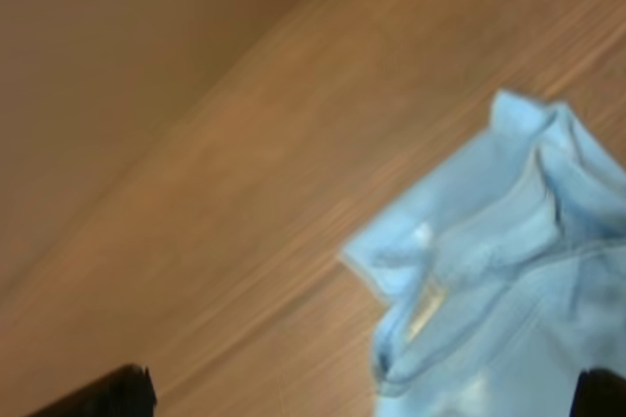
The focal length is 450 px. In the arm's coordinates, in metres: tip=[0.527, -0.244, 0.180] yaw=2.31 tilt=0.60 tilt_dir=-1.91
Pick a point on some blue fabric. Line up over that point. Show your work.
Blue fabric: at (541, 279)
Going straight down, the gripper lands at: (458, 311)
Error right in the picture ≈ 0.047 m
Error up in the picture ≈ 0.020 m
Picture right, in the arm's axes = (cos(yaw), sin(yaw)) = (cos(2.31), sin(2.31)) = (-0.674, 0.739)
Picture up, in the arm's axes = (-sin(yaw), cos(yaw)) = (-0.739, -0.674)
Move = error right × picture right + error up × picture up = 0.047 × (-0.674, 0.739) + 0.020 × (-0.739, -0.674) = (-0.046, 0.021) m
Goal = tip + move = (0.527, -0.244) + (-0.046, 0.021) = (0.481, -0.223) m
Length of the move = √((-0.046)² + 0.021²) = 0.051 m
Lined up already (within 0.02 m)? 0.051 ≥ 0.02, so no
